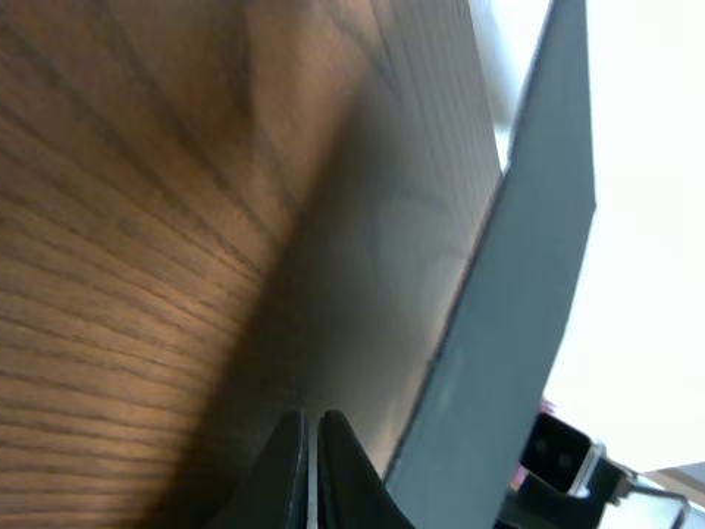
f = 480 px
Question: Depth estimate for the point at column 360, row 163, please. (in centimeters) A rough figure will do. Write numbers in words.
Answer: twenty centimetres

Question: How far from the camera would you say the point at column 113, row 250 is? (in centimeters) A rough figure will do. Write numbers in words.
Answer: twelve centimetres

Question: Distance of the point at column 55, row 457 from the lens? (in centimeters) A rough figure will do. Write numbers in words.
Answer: twelve centimetres

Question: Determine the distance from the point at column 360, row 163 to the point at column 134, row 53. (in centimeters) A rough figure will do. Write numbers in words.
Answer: eleven centimetres

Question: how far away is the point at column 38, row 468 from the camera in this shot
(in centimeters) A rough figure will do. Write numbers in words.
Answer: twelve centimetres

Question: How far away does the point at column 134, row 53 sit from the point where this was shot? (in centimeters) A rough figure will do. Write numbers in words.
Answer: ten centimetres

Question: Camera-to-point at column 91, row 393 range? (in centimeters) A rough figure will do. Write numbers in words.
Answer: thirteen centimetres

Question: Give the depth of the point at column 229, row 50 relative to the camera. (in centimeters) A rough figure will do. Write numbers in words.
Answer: thirteen centimetres

